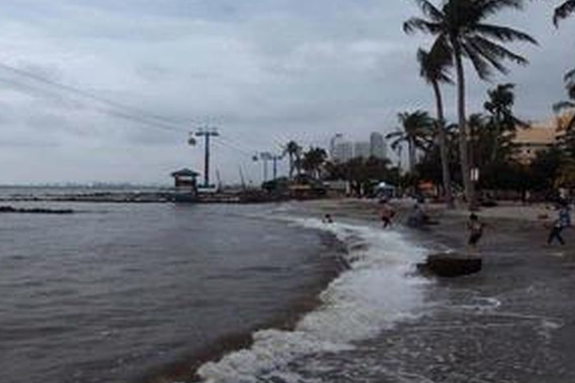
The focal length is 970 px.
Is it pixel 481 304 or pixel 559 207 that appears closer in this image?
pixel 481 304

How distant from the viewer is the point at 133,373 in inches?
458

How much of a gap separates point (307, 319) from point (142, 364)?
4.04 m

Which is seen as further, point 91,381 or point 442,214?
point 442,214

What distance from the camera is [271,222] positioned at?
60.6m

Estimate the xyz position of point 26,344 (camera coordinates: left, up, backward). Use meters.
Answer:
(3.86, -2.27, -14.29)

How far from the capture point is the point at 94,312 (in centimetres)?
1806

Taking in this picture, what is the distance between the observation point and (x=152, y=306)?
1898cm

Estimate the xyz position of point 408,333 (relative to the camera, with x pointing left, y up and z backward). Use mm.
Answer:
(-1738, -2048, -13886)

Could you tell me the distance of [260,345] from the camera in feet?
43.6

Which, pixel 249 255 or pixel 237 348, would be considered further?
pixel 249 255

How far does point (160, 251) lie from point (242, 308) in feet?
62.6

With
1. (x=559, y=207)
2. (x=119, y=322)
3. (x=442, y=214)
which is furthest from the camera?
(x=442, y=214)

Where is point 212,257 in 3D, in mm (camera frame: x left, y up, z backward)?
(2577, -2265, -33028)

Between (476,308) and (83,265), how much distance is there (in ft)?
55.4

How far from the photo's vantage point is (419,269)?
22901mm

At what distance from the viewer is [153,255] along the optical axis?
114ft

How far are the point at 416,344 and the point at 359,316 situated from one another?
278 centimetres

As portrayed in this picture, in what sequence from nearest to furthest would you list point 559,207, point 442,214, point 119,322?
point 119,322, point 559,207, point 442,214

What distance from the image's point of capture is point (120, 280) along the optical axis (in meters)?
25.1

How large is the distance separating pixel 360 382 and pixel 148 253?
85.0ft

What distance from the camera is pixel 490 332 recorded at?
13.8 metres

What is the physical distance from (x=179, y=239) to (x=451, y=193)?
24.8m
